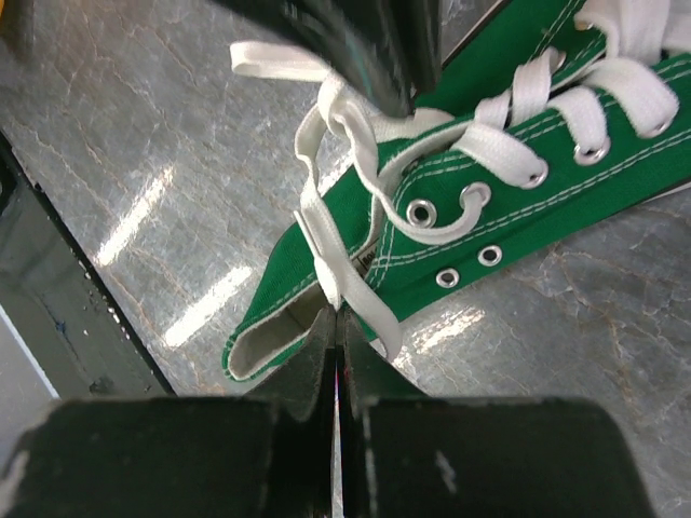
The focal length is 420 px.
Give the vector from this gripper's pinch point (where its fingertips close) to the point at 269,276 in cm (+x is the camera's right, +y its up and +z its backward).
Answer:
(-3.0, 1.3, -3.2)

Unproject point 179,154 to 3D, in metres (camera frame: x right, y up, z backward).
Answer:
(-0.097, 0.062, -0.249)

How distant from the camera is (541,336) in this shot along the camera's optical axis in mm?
185

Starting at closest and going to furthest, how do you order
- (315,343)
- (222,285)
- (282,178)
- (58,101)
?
1. (315,343)
2. (282,178)
3. (222,285)
4. (58,101)

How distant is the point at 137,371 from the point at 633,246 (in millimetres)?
314

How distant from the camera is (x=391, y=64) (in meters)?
0.098

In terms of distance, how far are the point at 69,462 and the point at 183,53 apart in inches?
9.86

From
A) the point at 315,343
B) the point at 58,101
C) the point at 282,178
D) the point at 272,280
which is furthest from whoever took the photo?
the point at 58,101

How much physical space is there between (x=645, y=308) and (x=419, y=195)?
111 mm

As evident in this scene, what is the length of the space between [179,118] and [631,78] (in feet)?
0.722

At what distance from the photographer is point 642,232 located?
0.528 ft

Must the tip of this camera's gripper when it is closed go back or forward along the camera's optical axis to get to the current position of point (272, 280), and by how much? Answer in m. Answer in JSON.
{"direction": "forward", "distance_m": 0.027}

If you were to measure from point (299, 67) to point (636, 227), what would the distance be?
161 millimetres

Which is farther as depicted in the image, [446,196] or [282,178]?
[282,178]

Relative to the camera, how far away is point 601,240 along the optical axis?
167 millimetres

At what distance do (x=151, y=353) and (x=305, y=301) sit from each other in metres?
0.184

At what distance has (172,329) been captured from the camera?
0.284 meters

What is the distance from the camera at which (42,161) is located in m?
0.306

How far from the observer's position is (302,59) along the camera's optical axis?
19.8 centimetres

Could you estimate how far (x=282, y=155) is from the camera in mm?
220

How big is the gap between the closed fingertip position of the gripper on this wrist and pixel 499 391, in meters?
0.099

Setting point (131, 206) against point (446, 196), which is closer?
point (446, 196)

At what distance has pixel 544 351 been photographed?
0.186 metres

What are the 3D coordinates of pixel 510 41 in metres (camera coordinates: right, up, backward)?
(0.055, 0.073, -0.139)

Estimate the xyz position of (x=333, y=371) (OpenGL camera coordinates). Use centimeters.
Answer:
(-0.3, -2.7, -10.1)

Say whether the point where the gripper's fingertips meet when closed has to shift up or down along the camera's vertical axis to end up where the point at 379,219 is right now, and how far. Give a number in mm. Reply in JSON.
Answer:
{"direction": "up", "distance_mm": 35}

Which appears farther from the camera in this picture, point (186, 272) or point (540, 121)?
point (186, 272)
